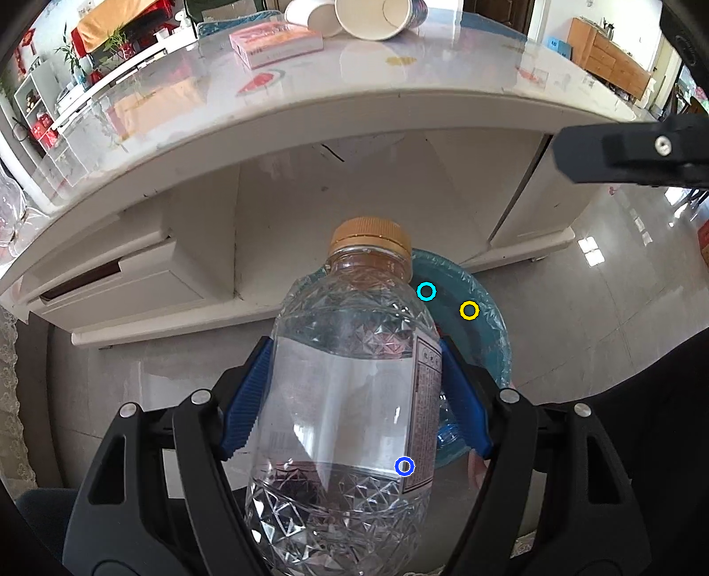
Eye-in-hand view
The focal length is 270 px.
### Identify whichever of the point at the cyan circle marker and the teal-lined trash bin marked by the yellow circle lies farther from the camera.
The point at the cyan circle marker is further away.

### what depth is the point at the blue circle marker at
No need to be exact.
It's roughly 65 millimeters from the lens.

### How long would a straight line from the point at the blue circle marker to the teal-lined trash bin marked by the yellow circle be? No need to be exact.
Best guess: 269 millimeters.

